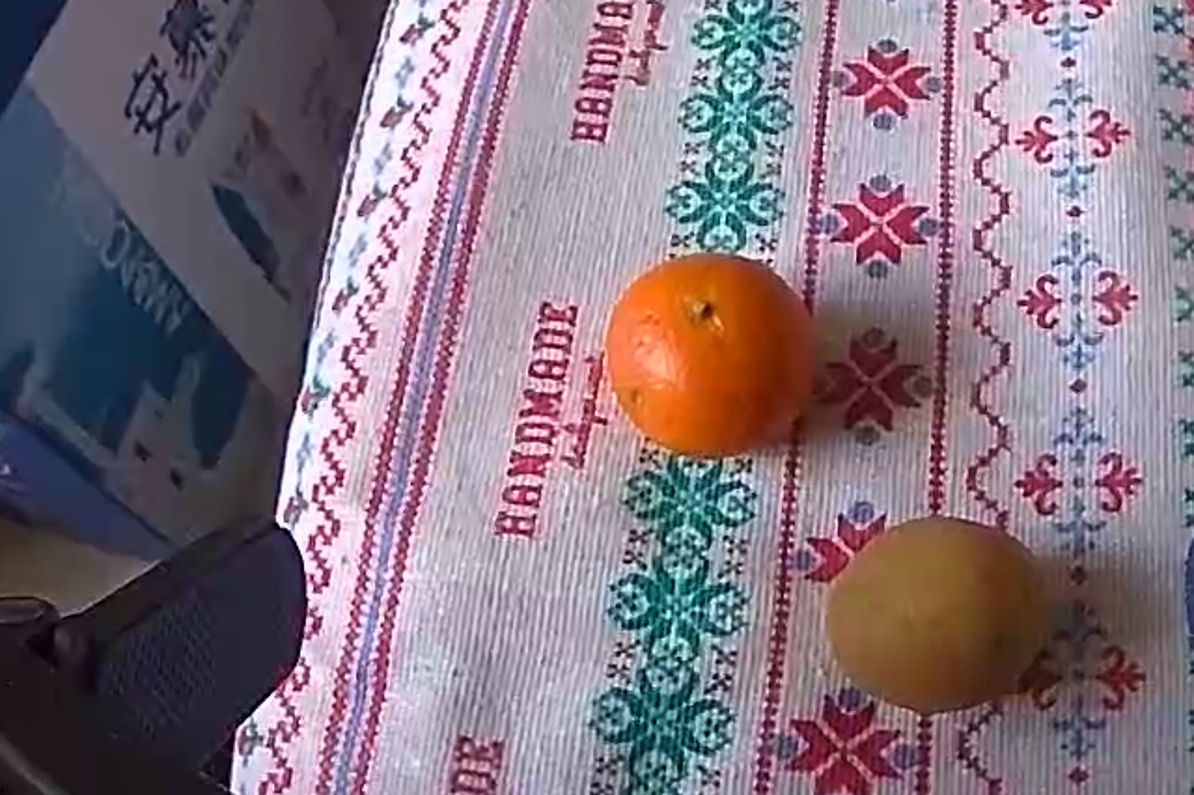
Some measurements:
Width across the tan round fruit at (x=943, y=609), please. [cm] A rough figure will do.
3 cm, roughly.

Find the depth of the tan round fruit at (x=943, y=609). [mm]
I'd say 170 mm.

